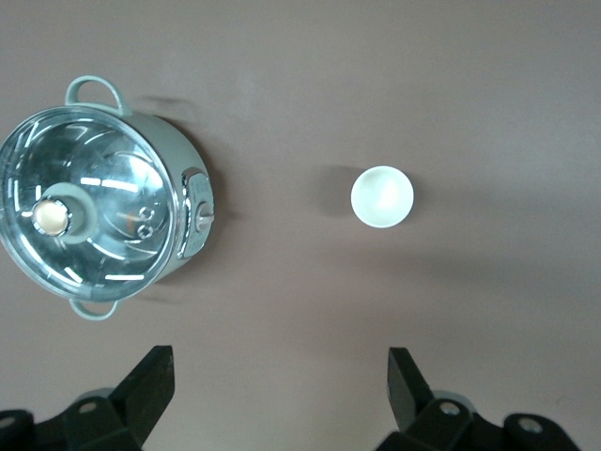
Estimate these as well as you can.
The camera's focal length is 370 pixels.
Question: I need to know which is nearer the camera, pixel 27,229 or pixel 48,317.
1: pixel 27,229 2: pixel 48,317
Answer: 1

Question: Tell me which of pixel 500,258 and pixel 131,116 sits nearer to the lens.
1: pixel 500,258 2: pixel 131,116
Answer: 2

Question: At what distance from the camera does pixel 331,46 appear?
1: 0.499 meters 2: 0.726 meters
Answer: 1

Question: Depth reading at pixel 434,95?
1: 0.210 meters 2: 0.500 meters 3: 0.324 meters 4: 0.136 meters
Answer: 2

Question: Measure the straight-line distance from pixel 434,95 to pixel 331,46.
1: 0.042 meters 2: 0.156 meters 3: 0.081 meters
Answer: 2

